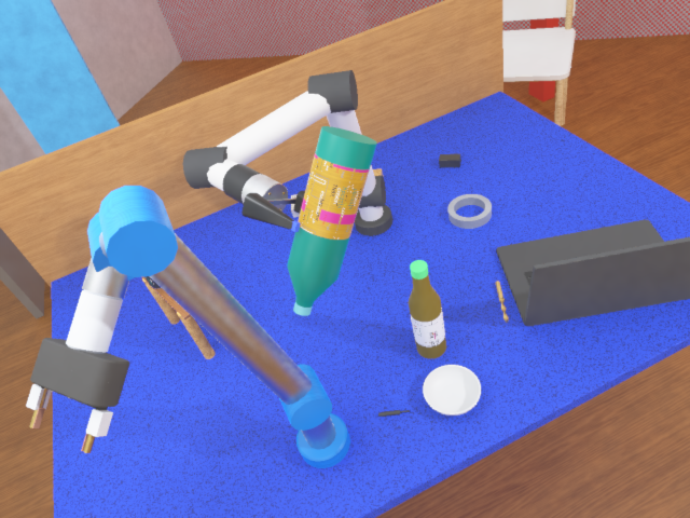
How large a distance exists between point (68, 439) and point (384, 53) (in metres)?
1.225

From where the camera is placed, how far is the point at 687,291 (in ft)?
3.403

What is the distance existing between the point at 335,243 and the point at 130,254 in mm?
359

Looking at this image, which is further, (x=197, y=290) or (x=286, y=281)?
(x=286, y=281)

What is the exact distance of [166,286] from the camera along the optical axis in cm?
63.2

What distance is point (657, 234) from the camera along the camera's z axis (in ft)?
3.871

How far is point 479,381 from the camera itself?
996 millimetres

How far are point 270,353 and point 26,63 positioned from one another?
1.723 metres

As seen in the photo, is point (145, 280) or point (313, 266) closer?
point (313, 266)

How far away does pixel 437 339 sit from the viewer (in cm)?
104.7

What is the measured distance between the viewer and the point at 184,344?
49.20 inches

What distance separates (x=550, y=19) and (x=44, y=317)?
2.631 meters

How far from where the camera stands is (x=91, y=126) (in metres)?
2.116

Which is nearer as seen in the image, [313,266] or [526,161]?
[313,266]

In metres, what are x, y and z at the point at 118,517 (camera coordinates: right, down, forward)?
(-0.406, 0.461, 0.981)

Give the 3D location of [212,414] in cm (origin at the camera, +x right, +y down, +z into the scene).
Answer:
(-26.4, 31.1, 109.7)

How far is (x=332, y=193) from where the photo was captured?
82.6 cm
